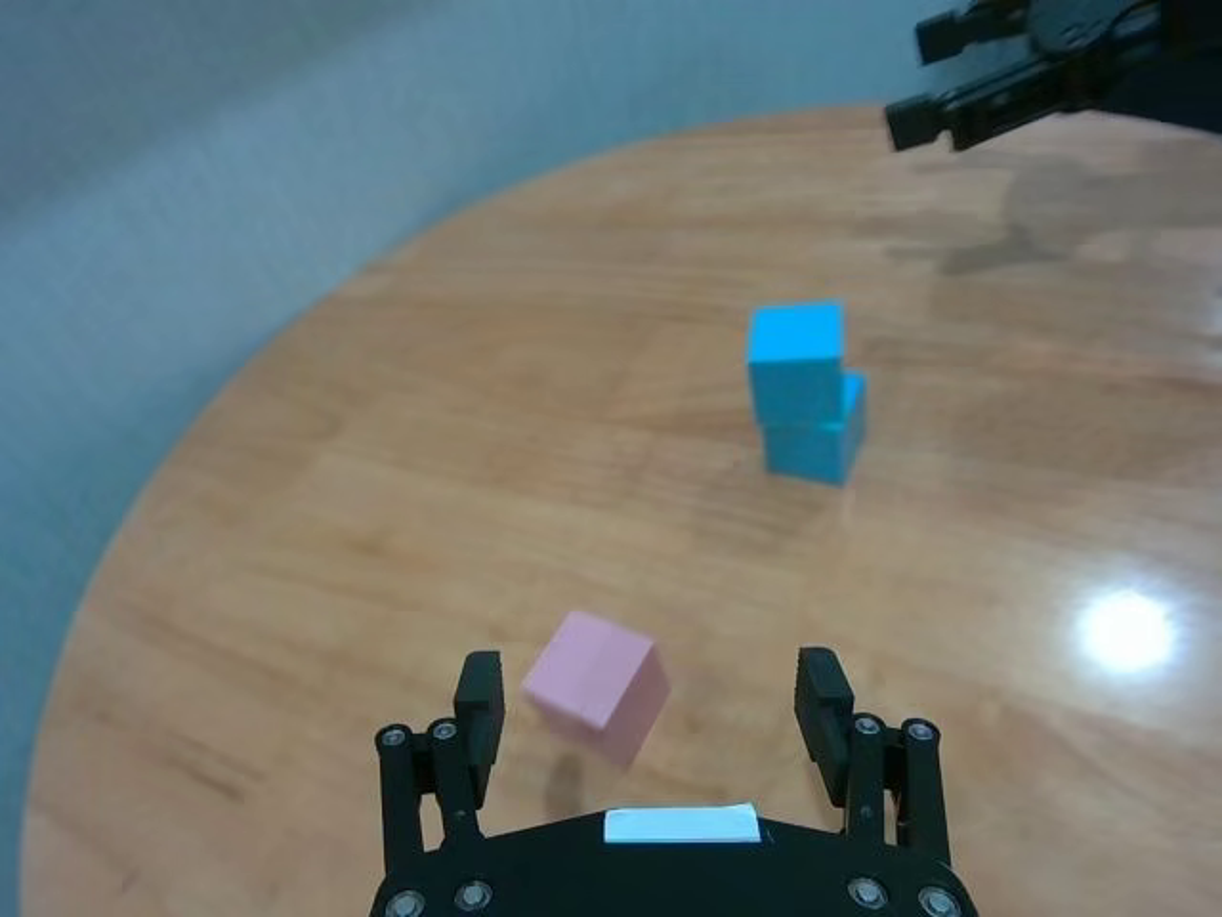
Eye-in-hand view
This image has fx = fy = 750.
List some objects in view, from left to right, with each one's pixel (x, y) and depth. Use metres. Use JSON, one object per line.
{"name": "pink cube", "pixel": [602, 684], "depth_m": 0.212}
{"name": "blue cube", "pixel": [795, 352], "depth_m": 0.244}
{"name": "blue cube", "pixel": [825, 453], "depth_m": 0.269}

